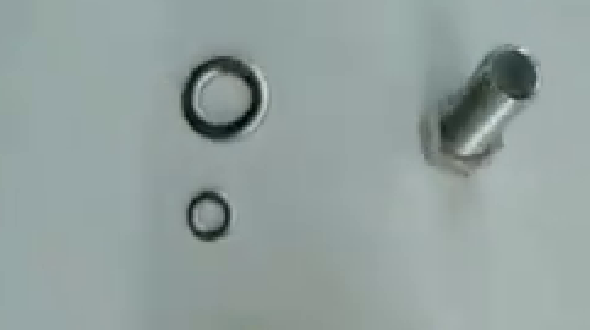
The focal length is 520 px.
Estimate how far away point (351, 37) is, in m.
0.213
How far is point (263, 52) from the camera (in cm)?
21.0
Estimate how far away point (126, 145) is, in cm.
19.7
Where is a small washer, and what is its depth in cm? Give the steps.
Position in the image: (221, 67)
Edge pixels: (182, 99), (268, 99)
Span in pixels = 268 - 182 = 86 px
Real span: about 3.5 cm
Distance = focal length * real span / span in pixels = 520 * 3.5 / 86 = 21.2 cm
